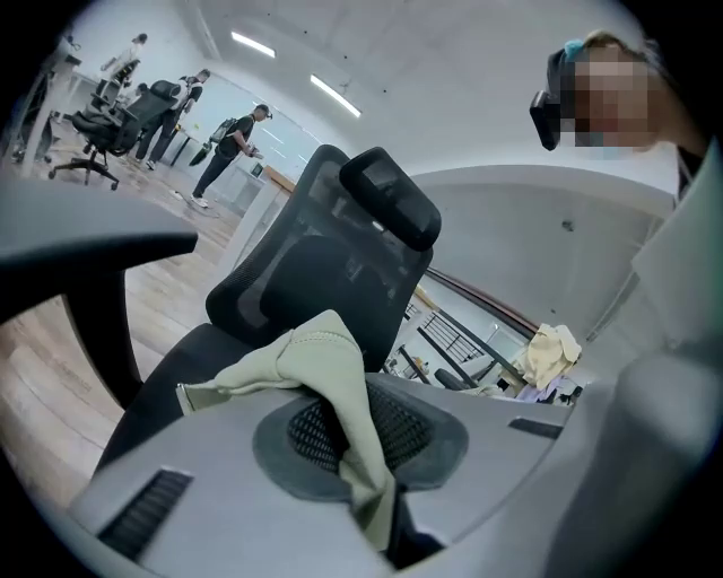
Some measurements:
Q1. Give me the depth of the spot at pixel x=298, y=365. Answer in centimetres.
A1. 8.9 centimetres

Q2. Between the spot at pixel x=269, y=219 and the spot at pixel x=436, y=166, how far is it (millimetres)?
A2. 2261 millimetres

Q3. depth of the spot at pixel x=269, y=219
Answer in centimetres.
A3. 48.1 centimetres

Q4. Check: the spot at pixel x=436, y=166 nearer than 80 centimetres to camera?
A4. no

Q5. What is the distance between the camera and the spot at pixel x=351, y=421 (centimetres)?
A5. 8.2 centimetres

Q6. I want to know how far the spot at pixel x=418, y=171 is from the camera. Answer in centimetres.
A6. 207.6 centimetres

